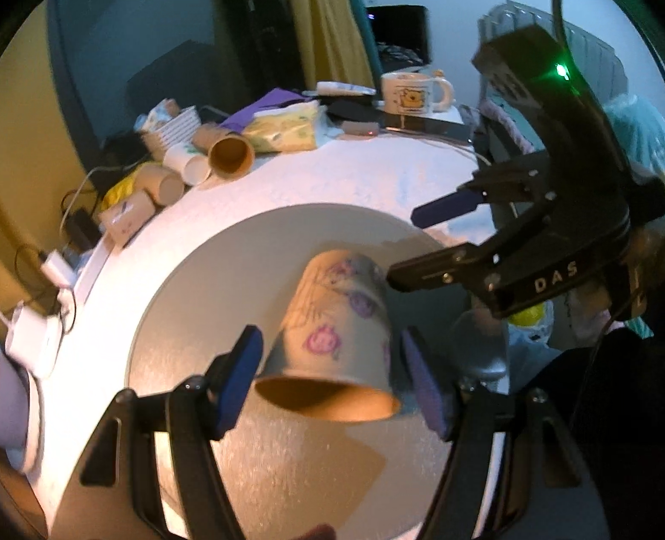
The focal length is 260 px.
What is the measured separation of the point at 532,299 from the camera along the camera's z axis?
3.13 inches

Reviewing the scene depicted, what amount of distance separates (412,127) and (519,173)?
289mm

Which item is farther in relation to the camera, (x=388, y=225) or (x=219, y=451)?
(x=388, y=225)

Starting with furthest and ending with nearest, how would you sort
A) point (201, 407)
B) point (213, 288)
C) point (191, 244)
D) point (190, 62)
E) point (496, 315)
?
point (190, 62), point (191, 244), point (213, 288), point (496, 315), point (201, 407)

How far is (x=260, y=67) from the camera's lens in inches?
31.39

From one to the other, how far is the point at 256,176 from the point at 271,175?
1.08 inches

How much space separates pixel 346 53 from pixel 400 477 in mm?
1221

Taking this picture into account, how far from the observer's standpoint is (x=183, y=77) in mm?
533

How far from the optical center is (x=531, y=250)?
83mm

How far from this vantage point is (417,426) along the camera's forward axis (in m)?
0.13

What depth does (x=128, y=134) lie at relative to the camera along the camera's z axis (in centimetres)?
39.6

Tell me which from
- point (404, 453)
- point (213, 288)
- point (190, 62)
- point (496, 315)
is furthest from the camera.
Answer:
point (190, 62)

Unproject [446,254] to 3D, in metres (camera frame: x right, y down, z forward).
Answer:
(0.057, -0.008, 0.122)

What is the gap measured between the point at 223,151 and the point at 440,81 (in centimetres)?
41.9

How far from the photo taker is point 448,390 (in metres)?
0.07

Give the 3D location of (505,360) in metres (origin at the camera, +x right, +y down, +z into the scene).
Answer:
(0.112, 0.059, 0.134)

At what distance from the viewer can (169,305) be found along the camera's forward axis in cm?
22.1

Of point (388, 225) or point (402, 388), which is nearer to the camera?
point (402, 388)

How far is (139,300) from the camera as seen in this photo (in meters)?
0.24

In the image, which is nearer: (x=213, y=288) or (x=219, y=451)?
(x=219, y=451)

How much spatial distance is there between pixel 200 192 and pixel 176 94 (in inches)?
19.09

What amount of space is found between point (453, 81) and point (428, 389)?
2196mm

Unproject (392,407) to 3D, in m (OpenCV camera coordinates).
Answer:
(0.028, 0.065, 0.109)
